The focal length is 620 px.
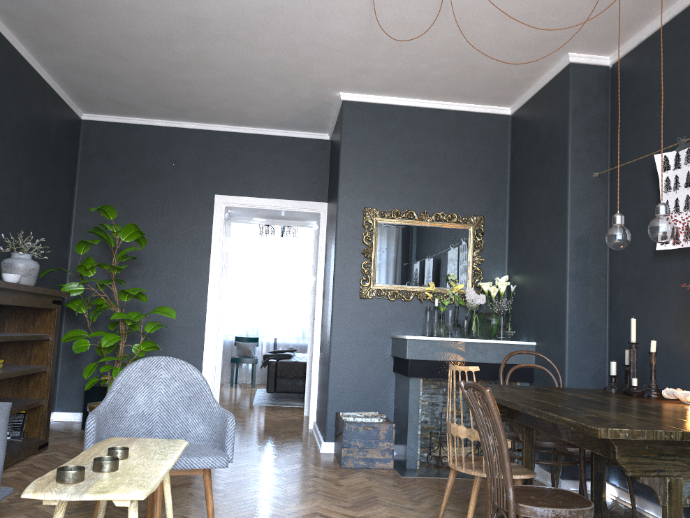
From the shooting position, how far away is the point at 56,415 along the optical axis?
584cm

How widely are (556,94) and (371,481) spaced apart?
3072mm

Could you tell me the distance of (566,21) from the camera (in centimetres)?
395

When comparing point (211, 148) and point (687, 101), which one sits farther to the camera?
point (211, 148)

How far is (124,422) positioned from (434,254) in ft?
10.1

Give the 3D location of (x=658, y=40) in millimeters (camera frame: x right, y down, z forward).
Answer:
(1949, -1352, 3879)

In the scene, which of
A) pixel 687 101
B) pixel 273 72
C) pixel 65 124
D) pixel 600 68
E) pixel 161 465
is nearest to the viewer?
pixel 161 465

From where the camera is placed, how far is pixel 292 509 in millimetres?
3348

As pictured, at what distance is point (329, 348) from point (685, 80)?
123 inches

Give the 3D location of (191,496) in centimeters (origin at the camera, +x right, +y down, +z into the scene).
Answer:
(-88, 135, 350)

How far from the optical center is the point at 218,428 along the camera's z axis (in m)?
2.91

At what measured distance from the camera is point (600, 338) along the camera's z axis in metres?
4.21

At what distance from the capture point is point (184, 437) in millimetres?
2995

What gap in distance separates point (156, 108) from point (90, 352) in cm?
243

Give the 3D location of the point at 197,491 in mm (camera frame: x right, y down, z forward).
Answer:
(-872, 1369, 3628)

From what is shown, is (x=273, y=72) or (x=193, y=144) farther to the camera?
(x=193, y=144)

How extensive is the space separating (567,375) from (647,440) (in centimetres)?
212

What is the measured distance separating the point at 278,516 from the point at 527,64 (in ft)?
11.6

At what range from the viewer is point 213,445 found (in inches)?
115

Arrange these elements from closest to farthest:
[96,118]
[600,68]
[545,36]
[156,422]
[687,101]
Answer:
[156,422] < [687,101] < [545,36] < [600,68] < [96,118]

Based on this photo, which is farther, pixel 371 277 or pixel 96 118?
pixel 96 118

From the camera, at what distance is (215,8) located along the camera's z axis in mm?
4008

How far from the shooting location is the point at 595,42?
13.8 ft
